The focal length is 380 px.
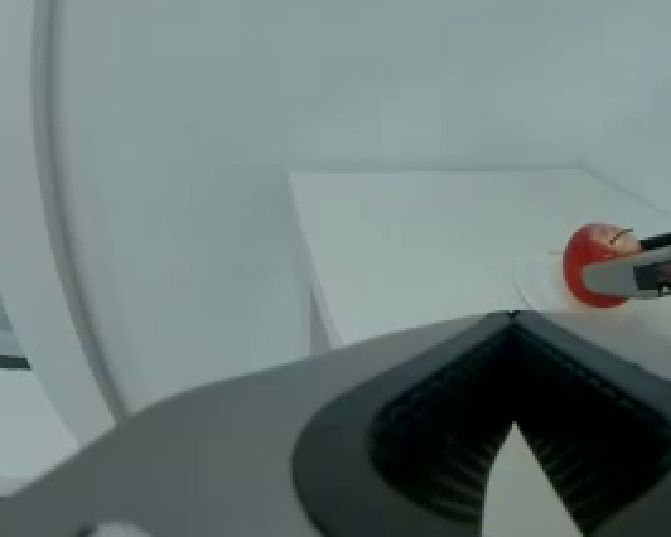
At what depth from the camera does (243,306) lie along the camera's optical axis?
0.69 meters

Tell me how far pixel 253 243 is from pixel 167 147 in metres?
0.18

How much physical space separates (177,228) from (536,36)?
2.092 feet

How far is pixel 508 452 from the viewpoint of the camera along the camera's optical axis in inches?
9.36

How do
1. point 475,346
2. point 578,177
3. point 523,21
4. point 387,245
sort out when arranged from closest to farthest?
point 475,346
point 387,245
point 523,21
point 578,177

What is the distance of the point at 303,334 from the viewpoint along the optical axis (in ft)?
2.51

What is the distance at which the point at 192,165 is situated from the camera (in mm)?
538

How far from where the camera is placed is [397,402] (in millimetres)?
81

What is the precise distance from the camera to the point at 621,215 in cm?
50.3

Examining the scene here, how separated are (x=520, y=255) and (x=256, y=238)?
38.8 cm

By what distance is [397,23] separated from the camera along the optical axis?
458mm

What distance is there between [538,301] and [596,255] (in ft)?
0.26

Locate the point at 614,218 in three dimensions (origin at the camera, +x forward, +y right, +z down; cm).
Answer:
(49.7, 43.0, -5.6)

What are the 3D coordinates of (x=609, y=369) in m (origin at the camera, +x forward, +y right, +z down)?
(0.070, 0.054, 0.026)

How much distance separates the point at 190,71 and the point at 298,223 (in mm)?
232

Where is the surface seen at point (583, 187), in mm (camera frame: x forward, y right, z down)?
(593, 446, -129)

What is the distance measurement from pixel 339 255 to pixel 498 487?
0.25m

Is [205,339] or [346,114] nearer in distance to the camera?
[346,114]

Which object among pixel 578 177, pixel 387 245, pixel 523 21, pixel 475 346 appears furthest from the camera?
pixel 578 177

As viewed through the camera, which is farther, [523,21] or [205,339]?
[205,339]

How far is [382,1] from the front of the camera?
43.7 centimetres

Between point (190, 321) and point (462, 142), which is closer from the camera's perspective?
point (462, 142)

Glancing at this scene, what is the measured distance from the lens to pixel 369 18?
0.45 meters
